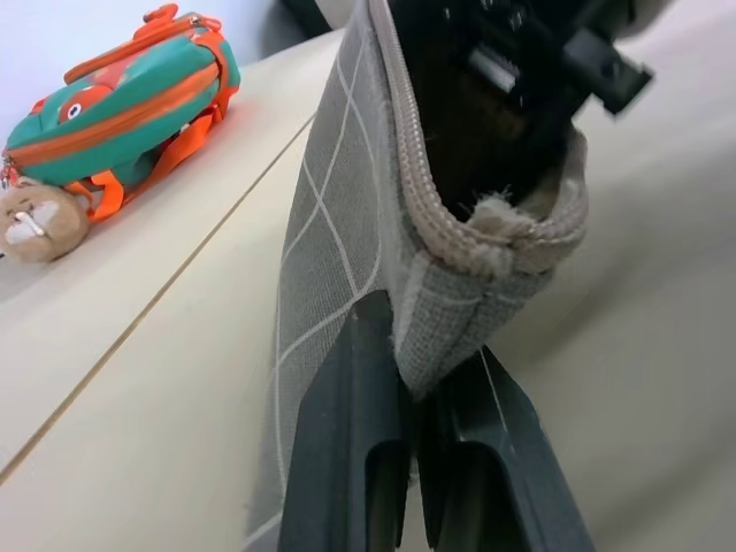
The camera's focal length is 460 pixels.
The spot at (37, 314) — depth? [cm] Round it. roughly 34 centimetres
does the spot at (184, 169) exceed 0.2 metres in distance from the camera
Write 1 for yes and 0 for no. 1
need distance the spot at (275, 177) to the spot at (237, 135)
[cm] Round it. roughly 16 centimetres
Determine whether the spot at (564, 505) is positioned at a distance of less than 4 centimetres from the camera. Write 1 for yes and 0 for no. 0
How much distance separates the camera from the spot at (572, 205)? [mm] roughly 67 millimetres
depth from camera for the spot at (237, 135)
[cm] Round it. roughly 46 centimetres
